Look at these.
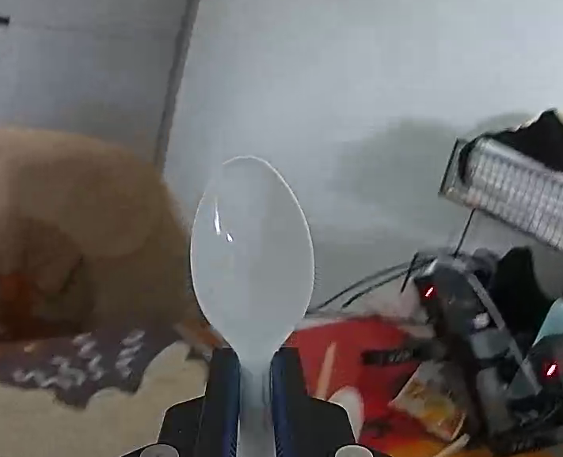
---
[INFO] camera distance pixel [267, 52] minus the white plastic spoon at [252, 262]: 119.4 centimetres
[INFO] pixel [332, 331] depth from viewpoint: 65.7 centimetres
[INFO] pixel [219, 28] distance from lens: 151.4 centimetres
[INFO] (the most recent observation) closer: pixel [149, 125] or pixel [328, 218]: pixel [328, 218]
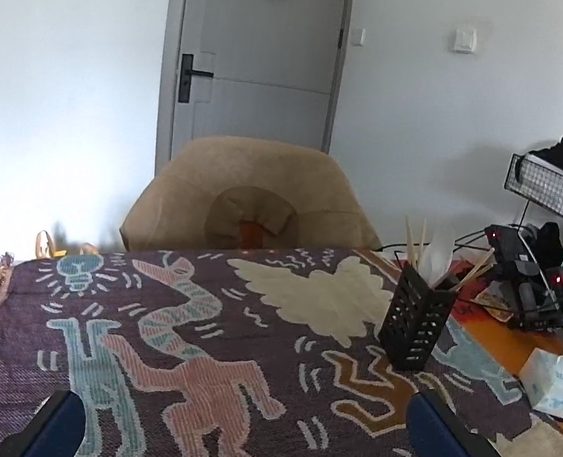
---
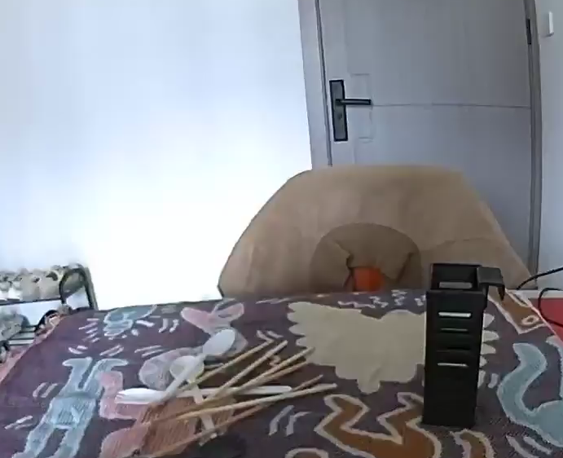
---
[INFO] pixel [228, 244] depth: 203.2 centimetres
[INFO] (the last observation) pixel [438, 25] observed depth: 173.7 centimetres
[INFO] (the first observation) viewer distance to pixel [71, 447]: 34.7 centimetres
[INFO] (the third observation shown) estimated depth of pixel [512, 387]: 42.8 centimetres
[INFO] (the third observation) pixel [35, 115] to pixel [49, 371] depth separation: 141.9 centimetres
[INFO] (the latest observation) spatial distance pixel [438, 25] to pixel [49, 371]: 174.4 centimetres
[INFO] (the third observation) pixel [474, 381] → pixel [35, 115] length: 213.5 centimetres
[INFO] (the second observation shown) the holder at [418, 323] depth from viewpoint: 43.2 centimetres
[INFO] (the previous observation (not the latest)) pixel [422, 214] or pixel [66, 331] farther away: pixel [422, 214]
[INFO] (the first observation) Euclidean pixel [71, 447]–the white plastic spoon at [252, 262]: 32.0 centimetres
